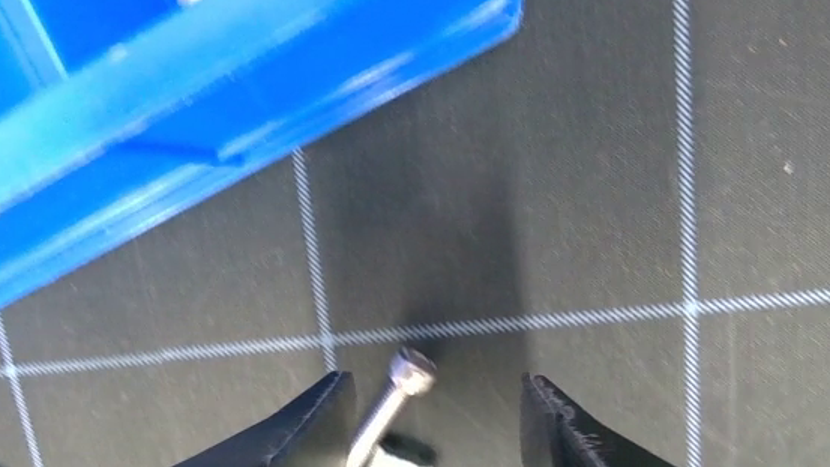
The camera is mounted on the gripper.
Operator: Determine whether the bright blue rectangular plastic tray at <117, 105> lies to the left or right of the gripper fingers in image coordinates.
Robot: left
Operator: in the photo, does the bright blue rectangular plastic tray at <117, 105> have to go down or up to get to the slender silver screw at <410, 368>?
Robot: down
Operator: Answer farther or closer: relative to the camera, which way must the bright blue rectangular plastic tray at <117, 105> move to reach the slender silver screw at <410, 368>?
Robot: farther
Operator: Given that the bright blue rectangular plastic tray at <117, 105> won't move, must the slender silver screw at <410, 368> go left or right to reach it?
Robot: left
